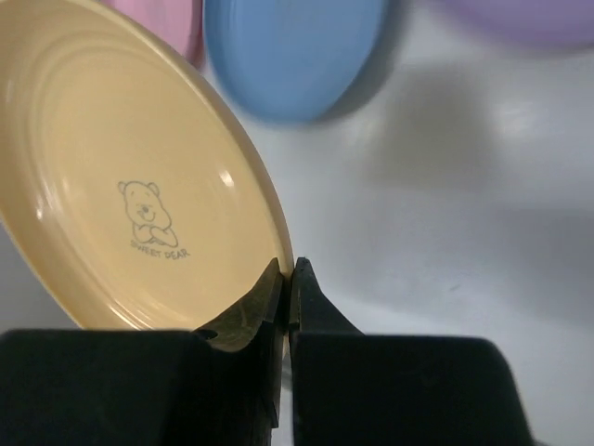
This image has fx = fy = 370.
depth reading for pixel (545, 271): 25.3cm
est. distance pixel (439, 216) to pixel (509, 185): 5.5cm
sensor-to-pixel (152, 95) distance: 14.2cm
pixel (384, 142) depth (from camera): 30.6cm
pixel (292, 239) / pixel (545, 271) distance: 22.7cm
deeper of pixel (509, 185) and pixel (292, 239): pixel (292, 239)
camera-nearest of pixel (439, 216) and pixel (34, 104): pixel (34, 104)
